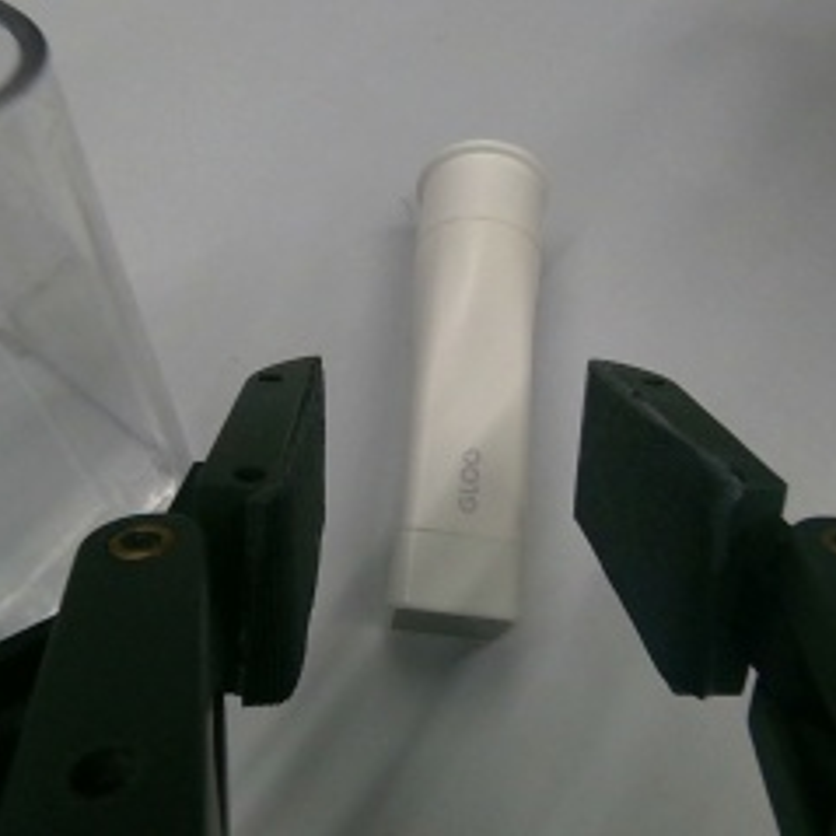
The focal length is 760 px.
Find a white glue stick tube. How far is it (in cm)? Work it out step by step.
Pixel: (480, 187)
Opposite edges: (418, 384), (526, 391)
Size in pixels = sqrt((526 - 418)^2 + (391 - 384)^2) = 108 px
True size: about 1.8 cm
Distance from the camera = focal length * true size / size in pixels = 760 * 1.8 / 108 = 12.7 cm
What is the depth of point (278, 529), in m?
0.08
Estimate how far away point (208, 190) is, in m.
0.17
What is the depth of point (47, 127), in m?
0.17
